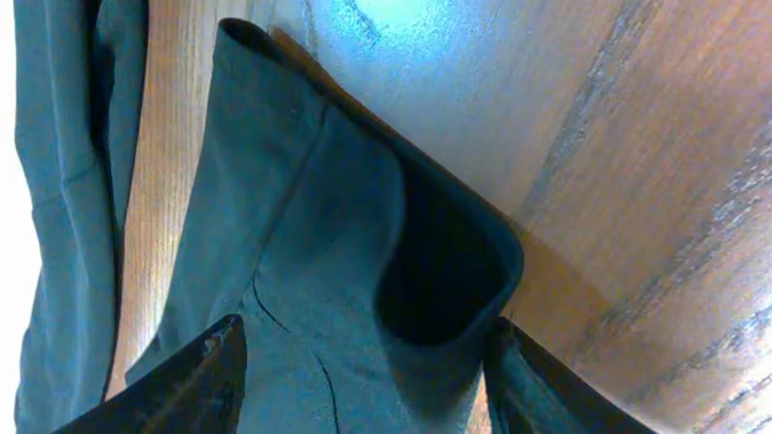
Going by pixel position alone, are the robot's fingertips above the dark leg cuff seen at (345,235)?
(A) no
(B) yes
(A)

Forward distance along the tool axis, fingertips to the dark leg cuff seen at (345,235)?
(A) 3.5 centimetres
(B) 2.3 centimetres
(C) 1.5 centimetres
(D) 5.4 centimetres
(A)

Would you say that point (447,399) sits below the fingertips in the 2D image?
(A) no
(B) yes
(B)

